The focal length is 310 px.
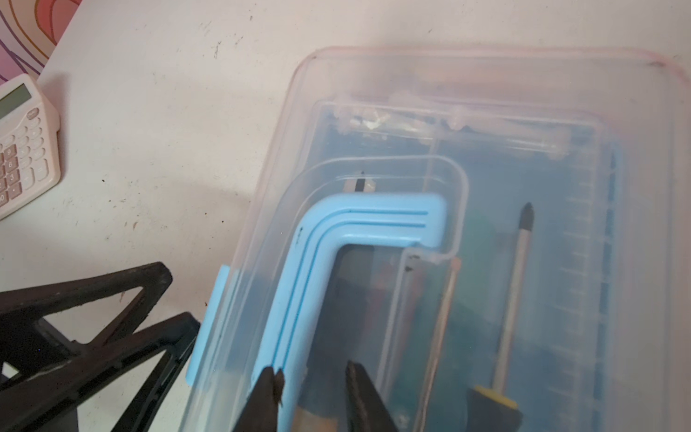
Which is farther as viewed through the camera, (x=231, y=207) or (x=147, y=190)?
(x=147, y=190)

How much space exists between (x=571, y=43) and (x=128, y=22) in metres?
0.499

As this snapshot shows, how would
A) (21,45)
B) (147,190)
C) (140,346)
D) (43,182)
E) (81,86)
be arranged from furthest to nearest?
1. (21,45)
2. (81,86)
3. (43,182)
4. (147,190)
5. (140,346)

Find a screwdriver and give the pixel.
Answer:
(516, 288)

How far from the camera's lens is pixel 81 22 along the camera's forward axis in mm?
414

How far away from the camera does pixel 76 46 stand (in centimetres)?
40.1

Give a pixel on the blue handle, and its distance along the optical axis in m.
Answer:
(361, 220), 0.137 m

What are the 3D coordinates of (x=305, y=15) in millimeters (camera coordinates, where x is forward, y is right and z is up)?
(316, -44, 196)

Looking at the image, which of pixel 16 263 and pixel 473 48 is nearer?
pixel 473 48

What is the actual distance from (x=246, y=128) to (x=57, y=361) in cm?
21.7

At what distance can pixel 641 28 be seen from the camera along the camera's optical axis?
0.243m

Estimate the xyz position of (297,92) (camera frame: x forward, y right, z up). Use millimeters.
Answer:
(292, -48, 111)

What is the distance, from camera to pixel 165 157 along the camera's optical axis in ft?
1.006

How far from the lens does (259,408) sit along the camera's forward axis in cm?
7.4

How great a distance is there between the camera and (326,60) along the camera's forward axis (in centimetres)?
29.5

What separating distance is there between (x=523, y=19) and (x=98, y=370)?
1.127ft

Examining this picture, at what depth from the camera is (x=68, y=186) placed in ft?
1.075

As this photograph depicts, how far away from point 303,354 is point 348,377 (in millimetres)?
48

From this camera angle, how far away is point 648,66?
9.25 inches
